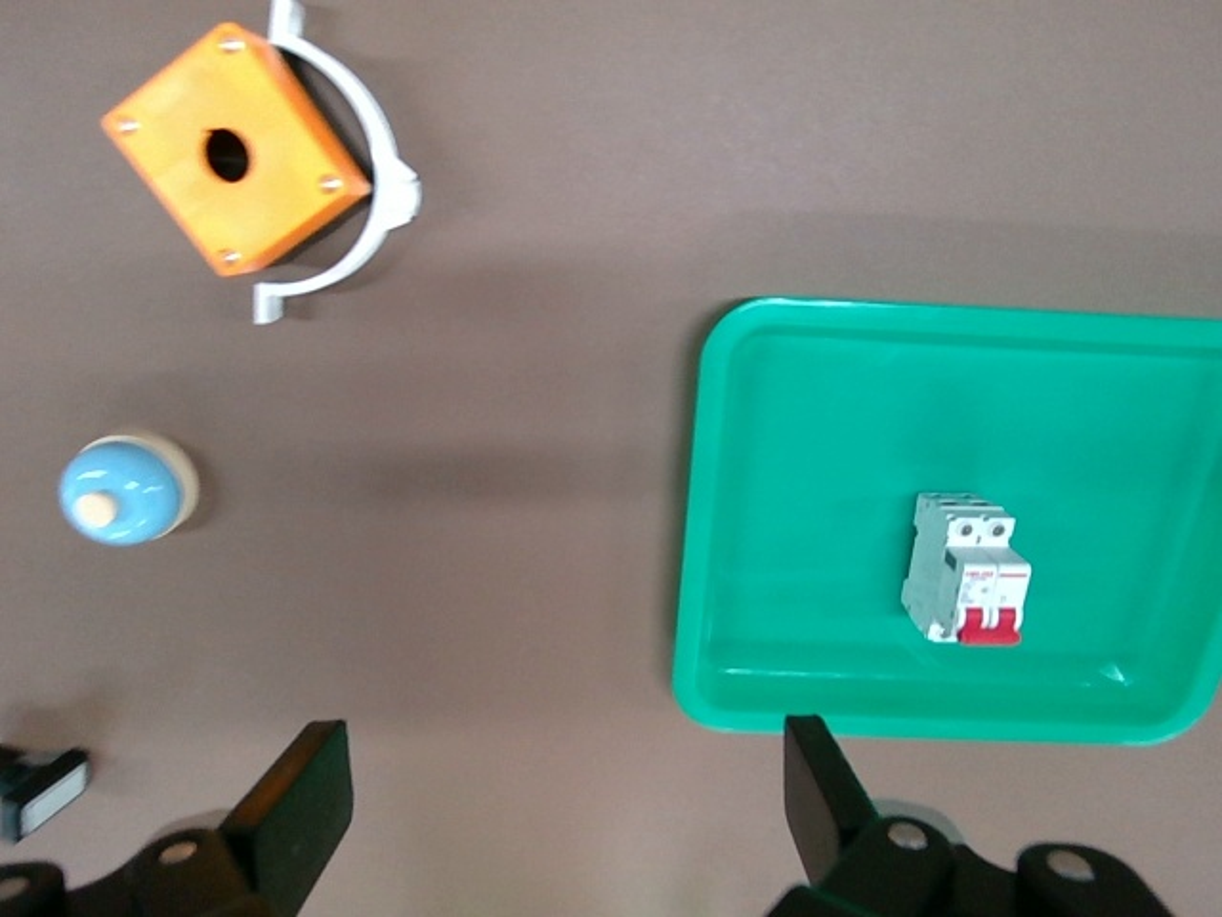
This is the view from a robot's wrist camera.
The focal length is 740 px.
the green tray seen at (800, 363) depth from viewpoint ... 409 mm.
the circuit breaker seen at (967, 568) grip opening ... 66 mm.
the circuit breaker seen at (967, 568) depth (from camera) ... 380 mm.
